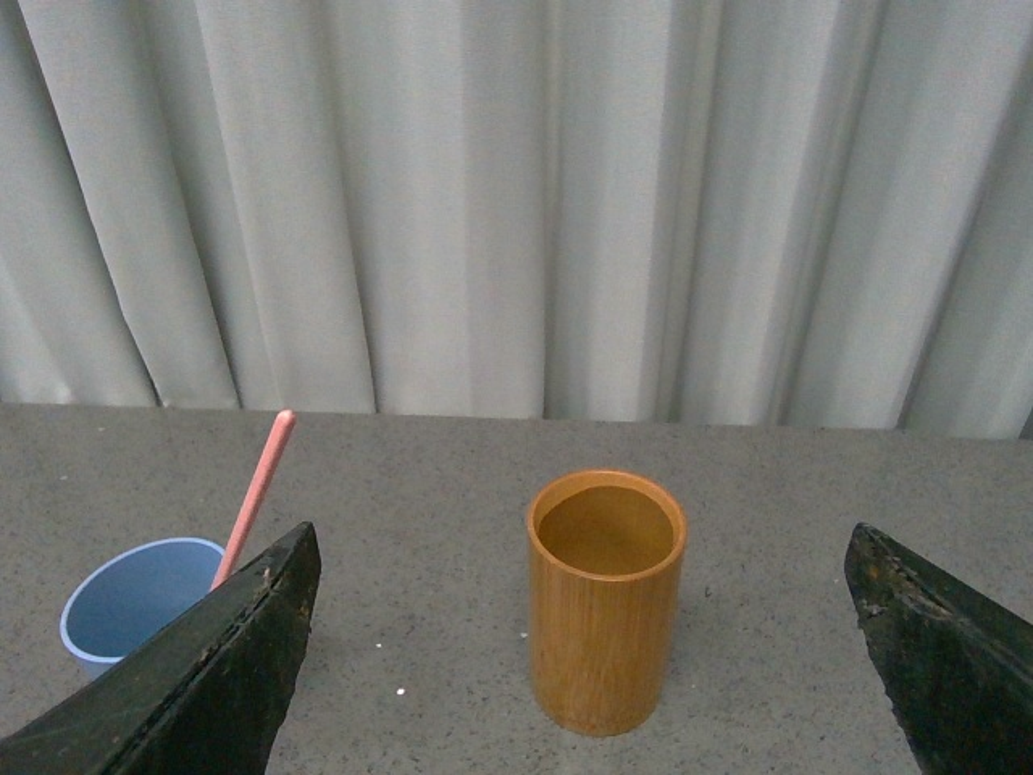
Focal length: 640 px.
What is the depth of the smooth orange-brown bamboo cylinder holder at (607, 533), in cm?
36.0
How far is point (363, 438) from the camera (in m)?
0.61
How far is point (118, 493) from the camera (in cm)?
55.0
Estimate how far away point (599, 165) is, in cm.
54.1
